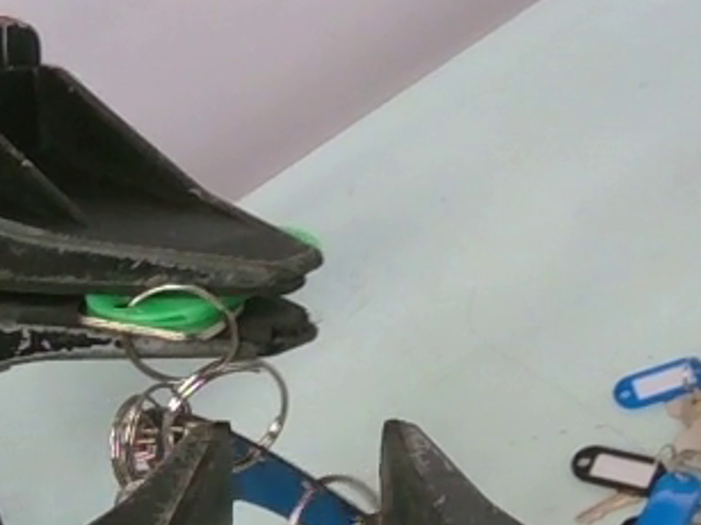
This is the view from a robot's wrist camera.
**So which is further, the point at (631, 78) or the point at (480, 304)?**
point at (631, 78)

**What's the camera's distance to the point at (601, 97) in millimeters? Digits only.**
721

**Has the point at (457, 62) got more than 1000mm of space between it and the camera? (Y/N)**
N

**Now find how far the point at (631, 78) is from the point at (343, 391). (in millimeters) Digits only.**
322

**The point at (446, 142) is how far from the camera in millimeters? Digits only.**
745

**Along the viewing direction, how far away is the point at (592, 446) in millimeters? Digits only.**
507

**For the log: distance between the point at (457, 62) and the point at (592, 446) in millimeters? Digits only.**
407

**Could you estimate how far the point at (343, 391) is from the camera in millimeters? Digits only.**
593

